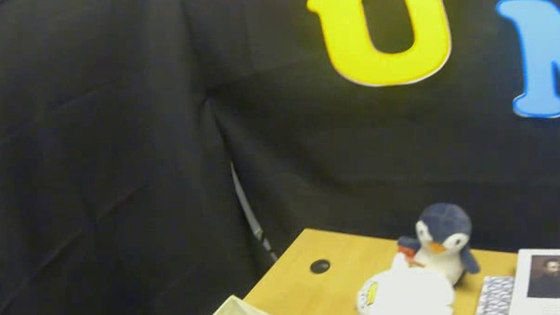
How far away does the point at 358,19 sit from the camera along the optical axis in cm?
56.6

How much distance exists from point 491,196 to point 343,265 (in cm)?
37.8

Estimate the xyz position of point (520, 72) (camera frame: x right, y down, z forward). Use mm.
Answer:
(402, -206, 401)

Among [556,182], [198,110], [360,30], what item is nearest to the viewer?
[556,182]

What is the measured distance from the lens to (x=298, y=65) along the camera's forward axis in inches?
28.83

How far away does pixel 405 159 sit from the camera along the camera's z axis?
63.7 cm

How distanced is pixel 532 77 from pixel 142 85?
1.04m

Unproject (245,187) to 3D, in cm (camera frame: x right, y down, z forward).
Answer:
(-12.3, 11.7, 108.1)

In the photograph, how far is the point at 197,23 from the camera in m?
0.92

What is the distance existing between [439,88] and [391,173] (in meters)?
0.26

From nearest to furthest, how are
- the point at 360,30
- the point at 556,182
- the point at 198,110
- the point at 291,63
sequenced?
the point at 556,182, the point at 360,30, the point at 291,63, the point at 198,110

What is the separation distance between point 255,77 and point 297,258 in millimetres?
575

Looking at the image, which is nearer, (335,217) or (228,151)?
(335,217)

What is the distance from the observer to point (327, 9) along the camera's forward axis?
0.60 m

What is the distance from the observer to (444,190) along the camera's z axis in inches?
23.43

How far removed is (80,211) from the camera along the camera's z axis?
0.80 meters

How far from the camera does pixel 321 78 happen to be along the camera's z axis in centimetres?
70.3

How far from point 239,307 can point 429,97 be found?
0.57m

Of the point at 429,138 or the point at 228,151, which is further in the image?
the point at 228,151

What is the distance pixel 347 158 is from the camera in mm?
747

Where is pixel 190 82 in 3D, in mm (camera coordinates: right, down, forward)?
(-319, -313, 1022)

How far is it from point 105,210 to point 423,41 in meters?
0.98

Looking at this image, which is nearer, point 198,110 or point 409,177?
point 409,177
